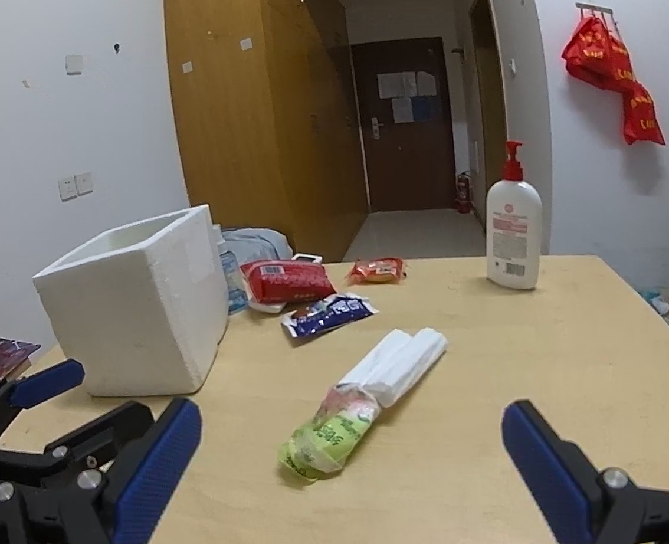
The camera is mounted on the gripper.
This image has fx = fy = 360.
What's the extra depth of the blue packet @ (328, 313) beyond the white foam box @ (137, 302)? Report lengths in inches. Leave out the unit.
5.2
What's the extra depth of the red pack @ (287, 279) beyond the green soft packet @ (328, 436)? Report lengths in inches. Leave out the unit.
9.4
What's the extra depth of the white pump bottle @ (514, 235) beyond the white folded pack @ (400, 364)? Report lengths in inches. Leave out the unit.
5.2
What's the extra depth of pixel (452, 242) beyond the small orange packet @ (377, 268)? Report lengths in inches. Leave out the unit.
93.8
